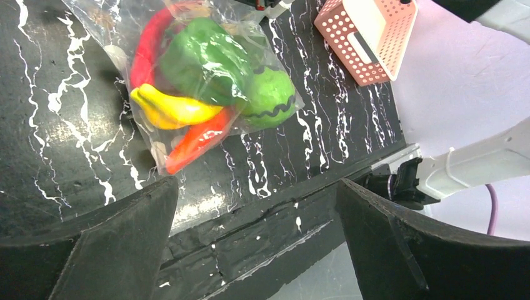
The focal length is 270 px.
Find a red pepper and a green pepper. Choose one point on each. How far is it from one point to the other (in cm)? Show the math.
Red pepper: at (207, 134), depth ~ 29.4 cm
Green pepper: at (205, 67), depth ~ 26.2 cm
Offset in the image plane ~ 6.3 cm
Depth offset = 29.4 - 26.2 = 3.2 cm
Total distance = sqrt(offset in the image plane**2 + depth offset**2) = sqrt(6.3**2 + 3.2**2) = 7.1 cm
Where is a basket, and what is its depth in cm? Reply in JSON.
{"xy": [367, 48], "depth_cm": 53.0}
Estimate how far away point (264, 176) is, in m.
0.44
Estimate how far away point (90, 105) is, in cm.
30.6
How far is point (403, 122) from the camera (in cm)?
79.5
